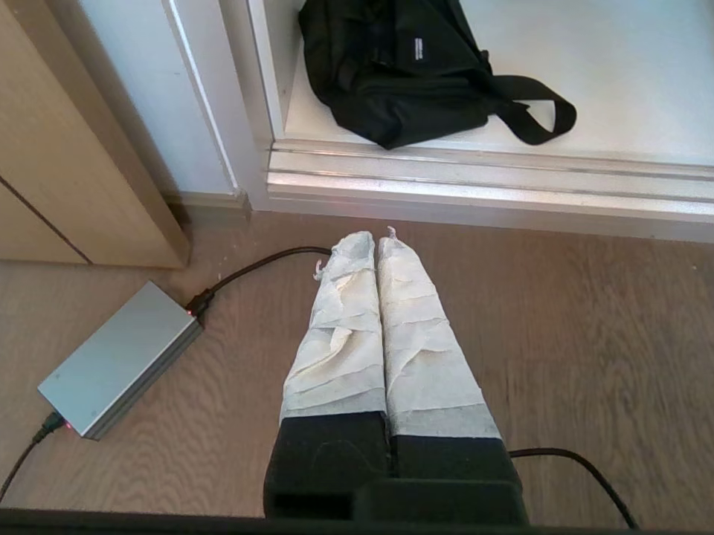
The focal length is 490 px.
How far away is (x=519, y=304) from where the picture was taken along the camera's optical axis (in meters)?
0.781

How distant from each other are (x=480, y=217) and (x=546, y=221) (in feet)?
0.351

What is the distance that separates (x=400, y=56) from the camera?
812 millimetres

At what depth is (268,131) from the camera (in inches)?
30.46

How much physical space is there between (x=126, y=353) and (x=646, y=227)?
835 millimetres

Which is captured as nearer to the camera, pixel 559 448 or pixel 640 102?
pixel 559 448

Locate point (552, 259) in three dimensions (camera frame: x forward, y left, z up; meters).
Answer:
(0.816, -0.319, 0.013)

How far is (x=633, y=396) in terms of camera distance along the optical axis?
725 mm

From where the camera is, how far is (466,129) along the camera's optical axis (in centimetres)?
79.2

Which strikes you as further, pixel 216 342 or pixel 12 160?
pixel 216 342

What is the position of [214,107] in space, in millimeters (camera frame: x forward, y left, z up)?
(597, 179, 201)

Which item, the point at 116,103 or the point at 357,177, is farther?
the point at 357,177

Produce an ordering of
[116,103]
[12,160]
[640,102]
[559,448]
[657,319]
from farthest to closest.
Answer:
[640,102] → [657,319] → [559,448] → [116,103] → [12,160]

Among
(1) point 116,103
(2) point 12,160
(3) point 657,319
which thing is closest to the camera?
(2) point 12,160

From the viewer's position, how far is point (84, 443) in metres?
0.663

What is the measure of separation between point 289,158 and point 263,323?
27.6cm

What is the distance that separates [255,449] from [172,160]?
17.03 inches

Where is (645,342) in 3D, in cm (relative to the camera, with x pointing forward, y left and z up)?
(76.0, -43.7, -11.5)

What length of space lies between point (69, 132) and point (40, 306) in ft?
1.395

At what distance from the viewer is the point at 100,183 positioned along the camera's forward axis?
1.781 feet

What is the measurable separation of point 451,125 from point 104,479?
0.733m

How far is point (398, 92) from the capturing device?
74.0cm

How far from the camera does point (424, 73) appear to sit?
0.795 m
